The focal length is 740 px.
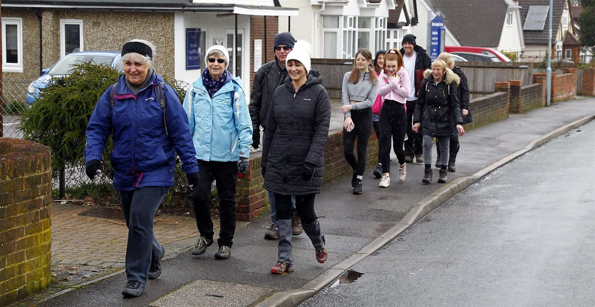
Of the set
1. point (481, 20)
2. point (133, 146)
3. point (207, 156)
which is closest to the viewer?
point (133, 146)

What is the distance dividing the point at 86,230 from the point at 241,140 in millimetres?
2213

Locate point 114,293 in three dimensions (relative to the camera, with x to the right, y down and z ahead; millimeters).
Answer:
(-1353, 1035, 5469)

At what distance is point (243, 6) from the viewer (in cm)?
2092

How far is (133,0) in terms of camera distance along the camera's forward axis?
19.8m

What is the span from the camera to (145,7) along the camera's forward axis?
19.6 meters

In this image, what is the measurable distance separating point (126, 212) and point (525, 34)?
63.2m

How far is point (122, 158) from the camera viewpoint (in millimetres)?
5340

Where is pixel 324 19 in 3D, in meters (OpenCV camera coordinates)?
(1.24, -6.22, 34.25)

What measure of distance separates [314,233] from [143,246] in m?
1.59

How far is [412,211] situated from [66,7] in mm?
14401

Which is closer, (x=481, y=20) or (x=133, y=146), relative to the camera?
(x=133, y=146)

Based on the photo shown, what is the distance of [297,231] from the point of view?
25.1 feet

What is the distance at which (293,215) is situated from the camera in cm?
750

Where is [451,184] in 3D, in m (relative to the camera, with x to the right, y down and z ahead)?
(2.25, 0.45, 10.85)

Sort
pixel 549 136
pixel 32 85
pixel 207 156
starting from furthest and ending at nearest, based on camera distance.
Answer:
pixel 549 136 → pixel 32 85 → pixel 207 156

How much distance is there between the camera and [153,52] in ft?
18.0

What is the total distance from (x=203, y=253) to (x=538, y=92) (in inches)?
800

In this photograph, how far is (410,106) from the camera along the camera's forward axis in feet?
38.5

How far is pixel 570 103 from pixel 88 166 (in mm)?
24695

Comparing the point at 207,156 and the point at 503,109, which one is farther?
the point at 503,109

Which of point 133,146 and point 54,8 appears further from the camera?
point 54,8

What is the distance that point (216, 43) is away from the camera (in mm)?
21453
